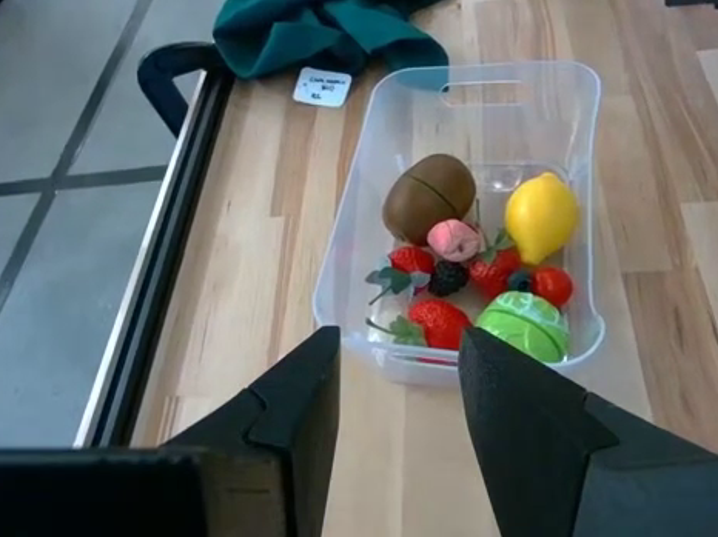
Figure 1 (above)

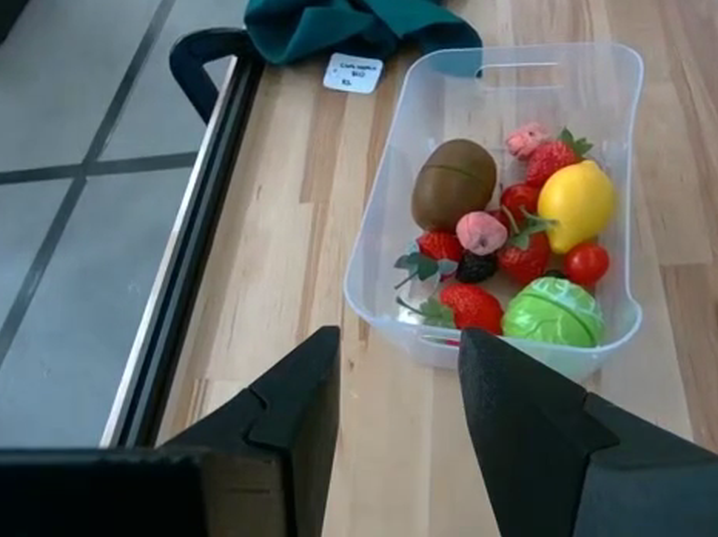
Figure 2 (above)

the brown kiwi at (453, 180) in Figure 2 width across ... 2.0 inches.
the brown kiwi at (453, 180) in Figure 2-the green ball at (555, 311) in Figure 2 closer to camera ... The green ball.
